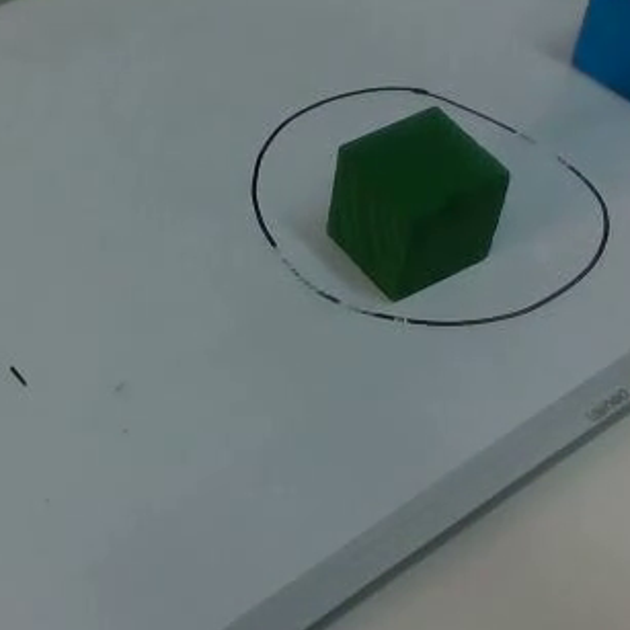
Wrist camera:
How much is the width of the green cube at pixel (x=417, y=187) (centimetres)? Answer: 7.2
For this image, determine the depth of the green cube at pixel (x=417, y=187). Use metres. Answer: 0.489
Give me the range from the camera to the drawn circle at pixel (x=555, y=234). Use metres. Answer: 0.543
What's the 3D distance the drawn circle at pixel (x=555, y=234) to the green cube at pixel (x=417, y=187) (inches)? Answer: 3.5
